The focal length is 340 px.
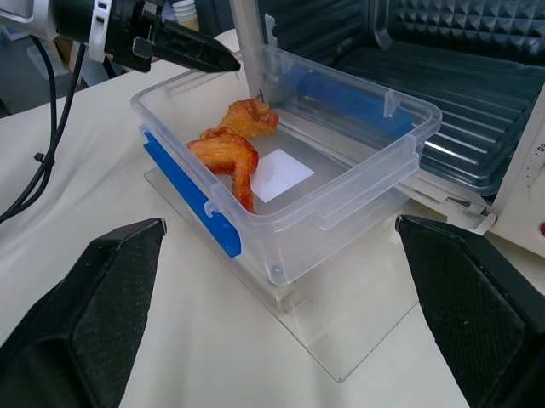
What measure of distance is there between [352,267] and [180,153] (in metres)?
0.15

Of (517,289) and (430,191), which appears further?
(430,191)

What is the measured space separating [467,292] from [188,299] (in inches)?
8.36

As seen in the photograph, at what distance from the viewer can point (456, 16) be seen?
0.35 metres

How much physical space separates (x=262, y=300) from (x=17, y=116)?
1.767 ft

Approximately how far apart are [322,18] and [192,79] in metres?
0.16

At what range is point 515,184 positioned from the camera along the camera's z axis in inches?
7.77

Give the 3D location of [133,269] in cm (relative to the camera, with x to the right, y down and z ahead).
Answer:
(-3.2, 1.6, 7.9)

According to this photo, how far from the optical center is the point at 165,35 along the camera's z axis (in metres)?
0.26

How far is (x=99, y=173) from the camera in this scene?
0.38m

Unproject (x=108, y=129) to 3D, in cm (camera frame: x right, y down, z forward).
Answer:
(-21.5, -9.9, 45.1)

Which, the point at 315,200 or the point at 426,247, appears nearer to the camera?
the point at 426,247

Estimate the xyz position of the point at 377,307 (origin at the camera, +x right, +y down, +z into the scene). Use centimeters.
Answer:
(7.4, 7.0, 22.5)

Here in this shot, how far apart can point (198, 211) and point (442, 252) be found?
0.15 meters

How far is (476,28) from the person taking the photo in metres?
0.34

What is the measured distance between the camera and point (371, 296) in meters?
0.23

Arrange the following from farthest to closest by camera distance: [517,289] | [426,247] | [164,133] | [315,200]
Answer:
[164,133] > [315,200] > [426,247] > [517,289]

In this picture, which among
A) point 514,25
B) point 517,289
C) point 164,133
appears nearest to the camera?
point 517,289

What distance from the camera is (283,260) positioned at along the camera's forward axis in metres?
0.19

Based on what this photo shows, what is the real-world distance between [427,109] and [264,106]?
14.5 centimetres

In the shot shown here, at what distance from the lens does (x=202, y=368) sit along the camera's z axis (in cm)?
21.3

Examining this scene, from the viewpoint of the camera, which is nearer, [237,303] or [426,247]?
[426,247]

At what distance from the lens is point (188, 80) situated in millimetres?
297
